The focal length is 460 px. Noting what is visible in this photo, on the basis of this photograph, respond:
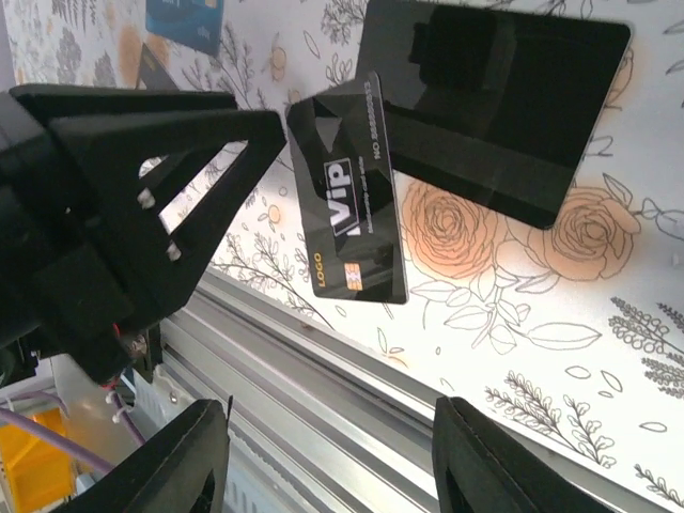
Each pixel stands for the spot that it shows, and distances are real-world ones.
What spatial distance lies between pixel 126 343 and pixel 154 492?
0.287 feet

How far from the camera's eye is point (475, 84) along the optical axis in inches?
5.50

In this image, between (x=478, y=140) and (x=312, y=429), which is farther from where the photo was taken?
(x=312, y=429)

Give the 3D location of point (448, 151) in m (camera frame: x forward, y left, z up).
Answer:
(0.150, -0.034, 0.034)

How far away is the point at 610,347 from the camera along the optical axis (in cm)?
12.6

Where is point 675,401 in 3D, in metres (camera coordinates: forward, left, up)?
(0.118, -0.085, -0.037)

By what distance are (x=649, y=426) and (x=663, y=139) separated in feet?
0.244

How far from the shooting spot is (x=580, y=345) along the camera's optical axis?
0.132 metres

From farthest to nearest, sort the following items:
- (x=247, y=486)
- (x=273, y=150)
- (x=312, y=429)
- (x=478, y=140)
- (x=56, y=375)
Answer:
(x=56, y=375), (x=247, y=486), (x=312, y=429), (x=273, y=150), (x=478, y=140)

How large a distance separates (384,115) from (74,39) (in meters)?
0.339

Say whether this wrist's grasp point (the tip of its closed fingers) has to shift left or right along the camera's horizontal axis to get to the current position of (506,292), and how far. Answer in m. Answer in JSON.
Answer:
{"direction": "right", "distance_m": 0.053}

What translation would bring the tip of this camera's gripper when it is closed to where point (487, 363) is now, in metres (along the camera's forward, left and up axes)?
(0.059, -0.050, -0.001)

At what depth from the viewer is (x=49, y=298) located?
0.376 ft

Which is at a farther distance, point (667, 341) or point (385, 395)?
point (385, 395)

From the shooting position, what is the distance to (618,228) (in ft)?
0.394

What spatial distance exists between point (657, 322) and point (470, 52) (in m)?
0.090

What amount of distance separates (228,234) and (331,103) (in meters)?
0.108

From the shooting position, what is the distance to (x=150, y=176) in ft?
0.636

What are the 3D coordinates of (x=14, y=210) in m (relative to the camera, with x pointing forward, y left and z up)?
(0.103, 0.076, 0.011)

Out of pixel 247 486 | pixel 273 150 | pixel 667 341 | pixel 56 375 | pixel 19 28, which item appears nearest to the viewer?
pixel 667 341

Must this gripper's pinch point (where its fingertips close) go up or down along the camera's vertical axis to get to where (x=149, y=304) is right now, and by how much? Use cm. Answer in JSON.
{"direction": "up", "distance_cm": 1.9}

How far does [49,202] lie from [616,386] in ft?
0.532

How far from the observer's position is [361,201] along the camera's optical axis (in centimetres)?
18.0

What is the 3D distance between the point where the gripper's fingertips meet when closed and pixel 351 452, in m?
0.129

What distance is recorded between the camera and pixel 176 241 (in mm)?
157

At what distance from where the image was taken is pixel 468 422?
7.9 centimetres

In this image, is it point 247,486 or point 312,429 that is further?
point 247,486
